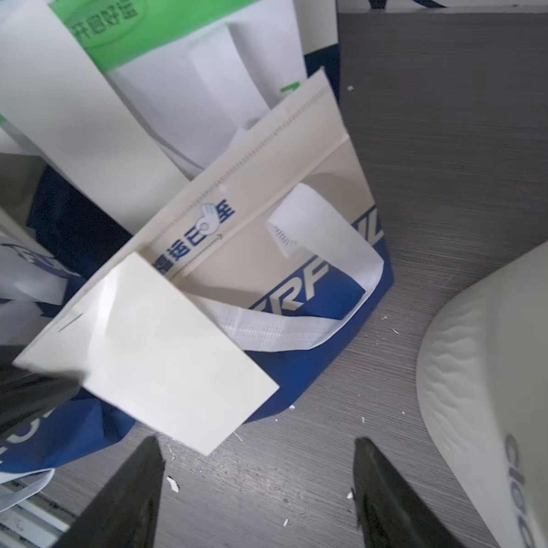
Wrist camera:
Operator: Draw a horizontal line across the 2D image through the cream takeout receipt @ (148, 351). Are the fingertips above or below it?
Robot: below
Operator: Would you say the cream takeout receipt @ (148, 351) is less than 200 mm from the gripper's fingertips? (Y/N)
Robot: Y
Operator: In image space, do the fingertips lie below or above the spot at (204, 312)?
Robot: below
